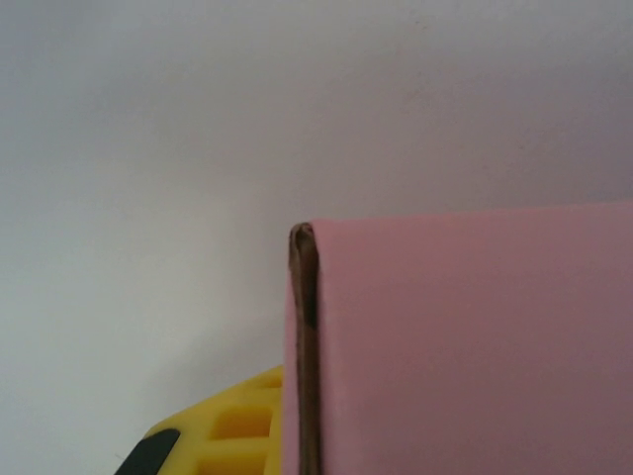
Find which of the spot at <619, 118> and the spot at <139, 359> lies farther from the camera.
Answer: spot at <139, 359>
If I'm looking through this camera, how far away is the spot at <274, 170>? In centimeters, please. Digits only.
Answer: 13.3
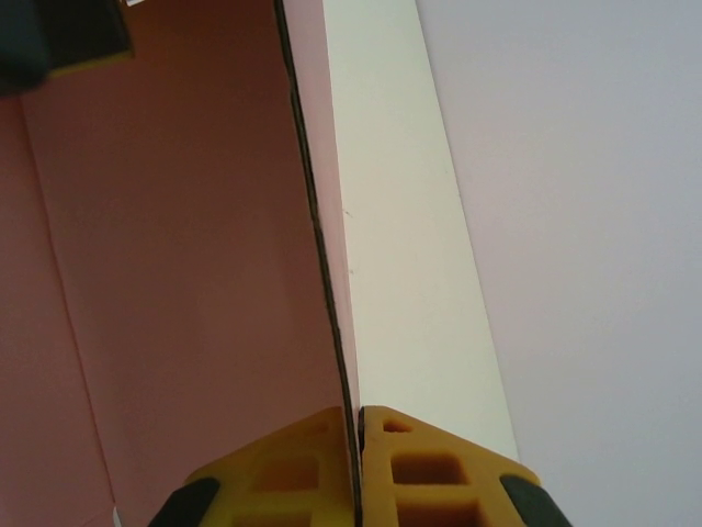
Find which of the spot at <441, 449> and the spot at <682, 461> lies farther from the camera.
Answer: spot at <682, 461>
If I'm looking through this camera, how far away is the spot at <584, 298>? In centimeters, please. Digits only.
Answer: 42.3
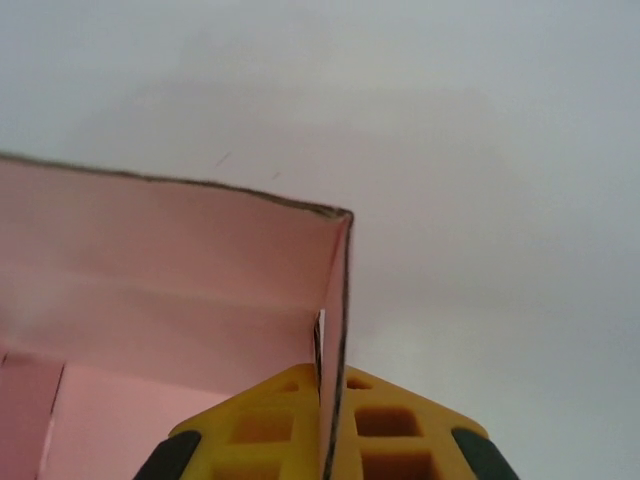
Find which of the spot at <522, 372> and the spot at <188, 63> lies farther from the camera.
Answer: spot at <188, 63>
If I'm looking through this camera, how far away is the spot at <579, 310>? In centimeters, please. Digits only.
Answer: 24.2
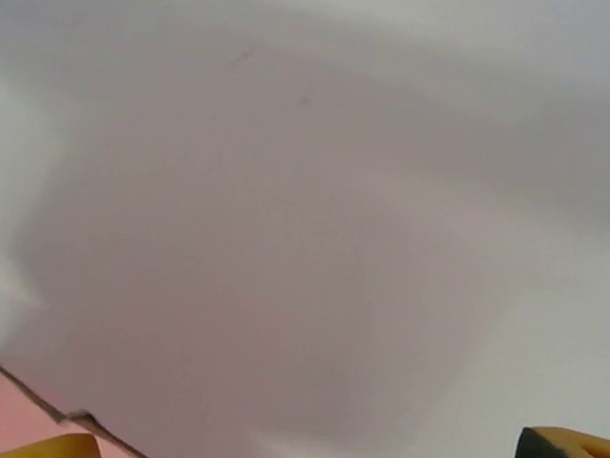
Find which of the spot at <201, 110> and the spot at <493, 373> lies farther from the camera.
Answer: spot at <201, 110>
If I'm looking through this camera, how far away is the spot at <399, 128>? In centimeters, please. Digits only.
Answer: 23.8
